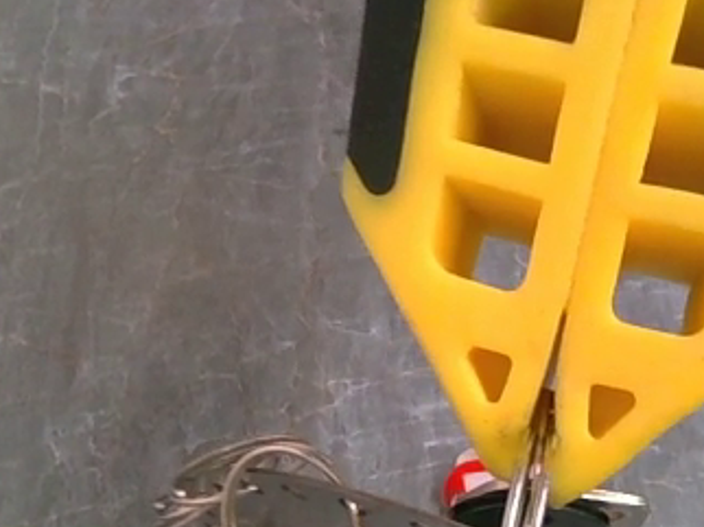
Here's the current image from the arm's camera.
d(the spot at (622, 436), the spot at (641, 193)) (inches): 1.0
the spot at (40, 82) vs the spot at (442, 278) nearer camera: spot at (442, 278)
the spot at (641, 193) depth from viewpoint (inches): 3.2
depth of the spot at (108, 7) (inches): 16.7
